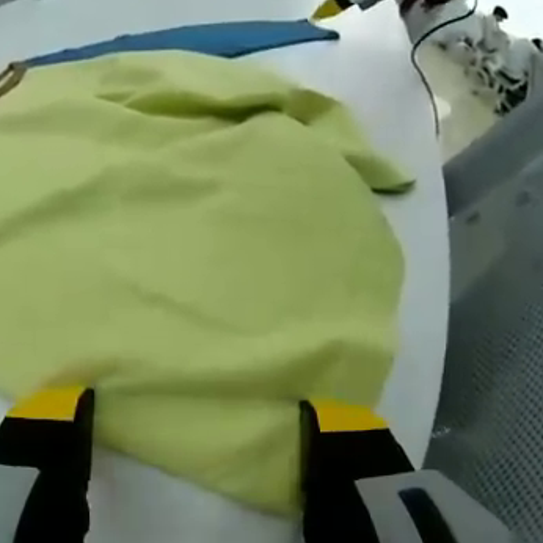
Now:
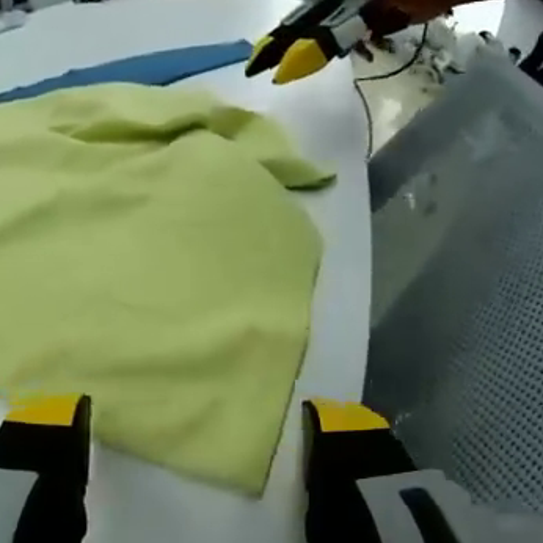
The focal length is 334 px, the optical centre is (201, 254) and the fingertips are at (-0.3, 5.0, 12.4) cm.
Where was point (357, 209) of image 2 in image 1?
[435, 223]
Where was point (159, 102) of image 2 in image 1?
[224, 75]
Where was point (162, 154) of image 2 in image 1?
[230, 134]
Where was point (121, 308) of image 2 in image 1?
[177, 316]
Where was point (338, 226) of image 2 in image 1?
[417, 240]
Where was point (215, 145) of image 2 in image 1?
[290, 130]
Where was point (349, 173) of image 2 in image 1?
[427, 180]
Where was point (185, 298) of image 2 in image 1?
[255, 311]
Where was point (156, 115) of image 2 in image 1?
[221, 88]
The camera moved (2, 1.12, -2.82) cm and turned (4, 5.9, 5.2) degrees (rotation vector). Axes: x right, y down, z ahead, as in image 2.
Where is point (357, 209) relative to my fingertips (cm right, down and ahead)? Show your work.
Match in image 1: (435, 223)
Lens distortion: too large to triangulate
Estimated depth ~ 23.6 cm
Right of the camera ~ 12.0 cm
Down from the camera ~ -3.4 cm
From the fingertips = (right, down, depth) - fingertips = (12.0, -3.4, 23.6) - (-0.3, 5.0, 12.4) = (12.3, -8.4, 11.2) cm
Between the fingers? no
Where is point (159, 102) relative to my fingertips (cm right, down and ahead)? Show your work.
Match in image 1: (224, 75)
Lens distortion: too large to triangulate
Estimated depth ~ 28.2 cm
Right of the camera ~ -3.9 cm
Down from the camera ~ -13.8 cm
From the fingertips = (right, down, depth) - fingertips = (-3.9, -13.8, 28.2) - (-0.3, 5.0, 12.4) = (-3.6, -18.8, 15.8) cm
Between the fingers? no
